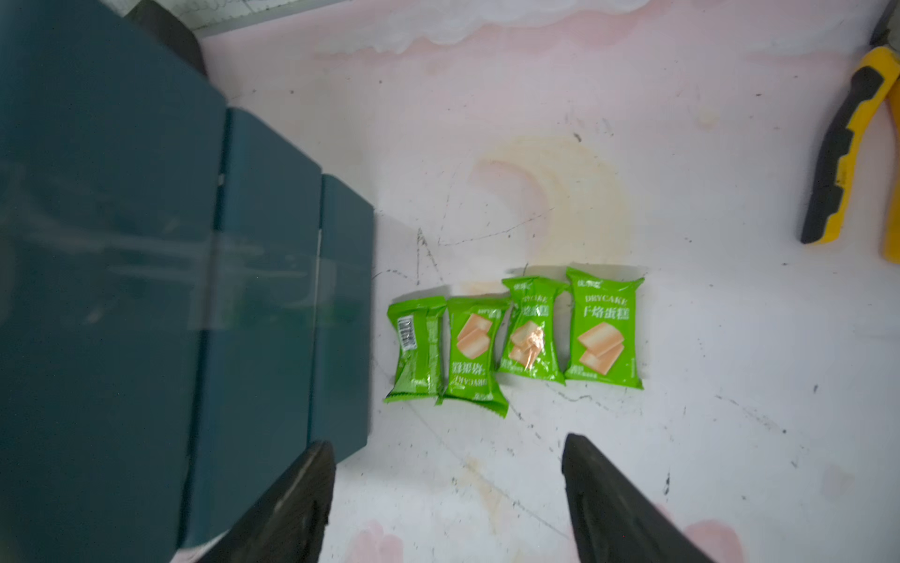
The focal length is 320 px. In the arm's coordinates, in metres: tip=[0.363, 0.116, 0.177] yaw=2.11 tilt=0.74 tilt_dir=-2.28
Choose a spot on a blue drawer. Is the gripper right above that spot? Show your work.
Blue drawer: at (341, 302)
Going straight down, the gripper lands at: (501, 398)
Error right in the image ≈ -0.118 m
Error up in the image ≈ 0.065 m
Image right, in the arm's axes = (cos(yaw), sin(yaw)) = (cos(2.11), sin(2.11)) = (-0.513, 0.858)
Image up, in the arm's axes = (-sin(yaw), cos(yaw)) = (-0.858, -0.513)
Move = error right × image right + error up × image up = -0.118 × (-0.513, 0.858) + 0.065 × (-0.858, -0.513) = (0.005, -0.135) m
Target = tip + move = (0.363, 0.116) + (0.005, -0.135) = (0.368, -0.019) m
Distance to move = √(0.005² + (-0.135)²) = 0.135 m
Lined up (within 0.02 m)? 0.135 ≥ 0.02, so no
